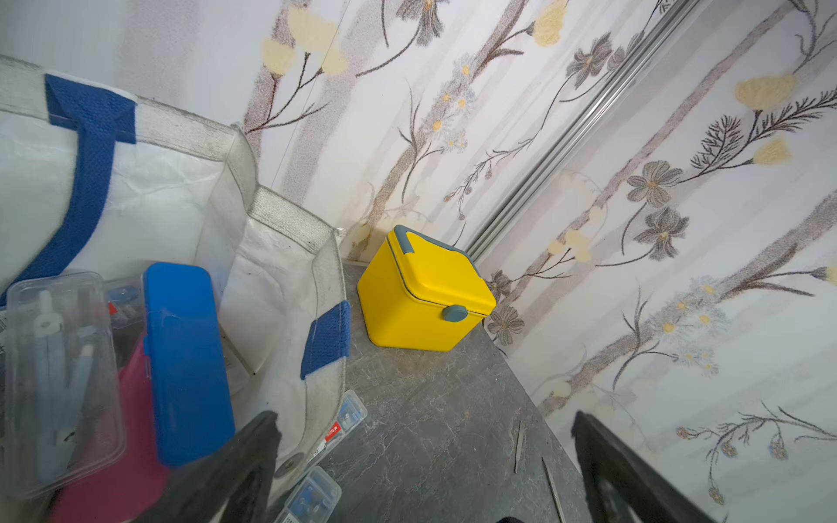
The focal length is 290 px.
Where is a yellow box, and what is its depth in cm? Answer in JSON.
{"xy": [423, 289], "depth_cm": 43.7}
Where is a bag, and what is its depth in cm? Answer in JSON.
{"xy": [184, 204], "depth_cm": 25.0}
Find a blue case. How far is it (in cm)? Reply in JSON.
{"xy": [193, 407], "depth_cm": 22.0}
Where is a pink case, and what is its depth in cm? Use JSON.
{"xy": [109, 496], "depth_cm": 17.6}
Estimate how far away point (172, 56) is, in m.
0.319
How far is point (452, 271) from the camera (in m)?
0.521
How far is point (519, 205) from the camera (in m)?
0.819
